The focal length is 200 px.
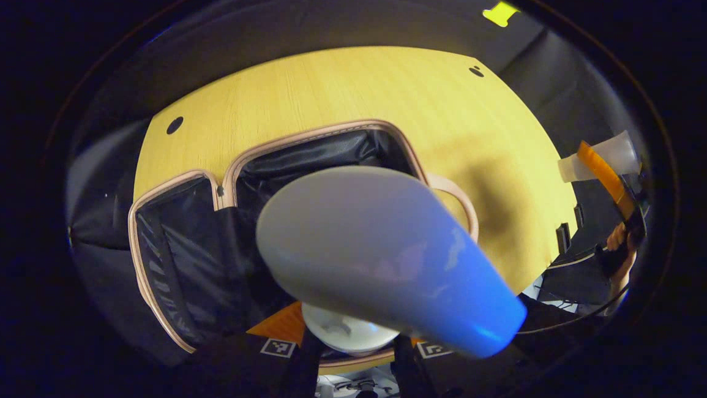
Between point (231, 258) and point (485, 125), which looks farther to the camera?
point (485, 125)

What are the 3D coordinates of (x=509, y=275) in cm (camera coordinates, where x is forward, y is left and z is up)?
(25.5, -29.0, -15.9)

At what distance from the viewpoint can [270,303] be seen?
7.22 inches

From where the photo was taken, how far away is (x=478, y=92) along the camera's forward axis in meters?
0.370

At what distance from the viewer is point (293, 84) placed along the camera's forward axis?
0.322 meters

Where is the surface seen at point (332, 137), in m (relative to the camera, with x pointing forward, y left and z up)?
(0.228, 0.026, 0.084)

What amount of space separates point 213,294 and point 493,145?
0.571 meters

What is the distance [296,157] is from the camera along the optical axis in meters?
0.233

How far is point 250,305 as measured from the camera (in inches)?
7.08

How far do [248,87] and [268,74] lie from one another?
0.187 feet

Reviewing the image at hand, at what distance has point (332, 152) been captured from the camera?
240 millimetres

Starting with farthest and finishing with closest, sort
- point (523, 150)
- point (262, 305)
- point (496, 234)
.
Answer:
point (523, 150)
point (496, 234)
point (262, 305)

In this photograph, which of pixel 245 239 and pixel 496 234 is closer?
pixel 245 239

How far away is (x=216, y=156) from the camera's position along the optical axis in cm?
27.7

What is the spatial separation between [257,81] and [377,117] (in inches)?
11.21

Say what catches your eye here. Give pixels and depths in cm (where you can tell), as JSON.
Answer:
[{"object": "open suitcase", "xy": [212, 228], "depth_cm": 19.2}, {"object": "pump bottle", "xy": [383, 262]}]

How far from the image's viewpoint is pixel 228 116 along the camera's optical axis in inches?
11.73

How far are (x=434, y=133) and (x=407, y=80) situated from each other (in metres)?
0.168
